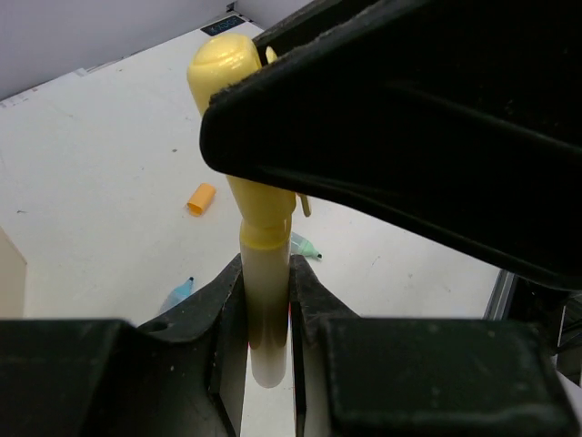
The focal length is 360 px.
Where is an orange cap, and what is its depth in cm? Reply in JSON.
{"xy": [201, 199], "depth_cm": 46.3}
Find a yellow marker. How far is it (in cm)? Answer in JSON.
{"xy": [227, 58], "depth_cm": 6.9}
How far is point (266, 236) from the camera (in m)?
0.09
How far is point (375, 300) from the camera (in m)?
0.45
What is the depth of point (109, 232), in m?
0.43
